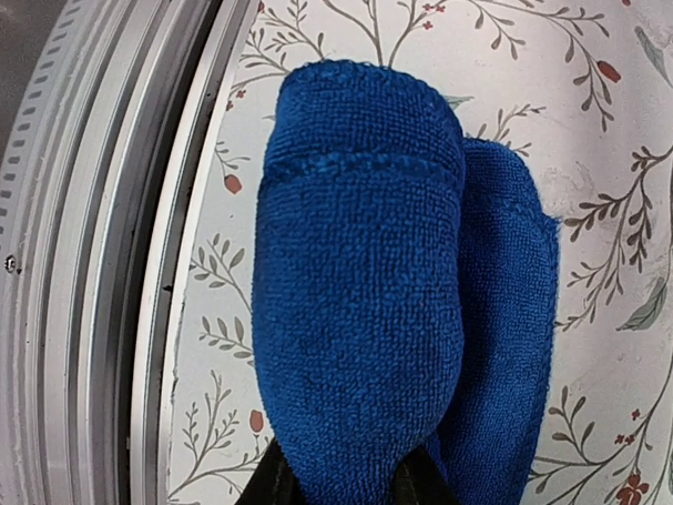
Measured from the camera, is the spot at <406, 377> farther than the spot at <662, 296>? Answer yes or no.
no
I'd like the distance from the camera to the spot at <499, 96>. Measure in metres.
about 0.119 m
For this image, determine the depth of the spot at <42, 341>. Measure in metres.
about 0.152 m
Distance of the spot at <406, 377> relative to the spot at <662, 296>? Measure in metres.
about 0.108 m
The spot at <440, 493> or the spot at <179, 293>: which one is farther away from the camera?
the spot at <179, 293>
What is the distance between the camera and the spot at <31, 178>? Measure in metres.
about 0.163 m
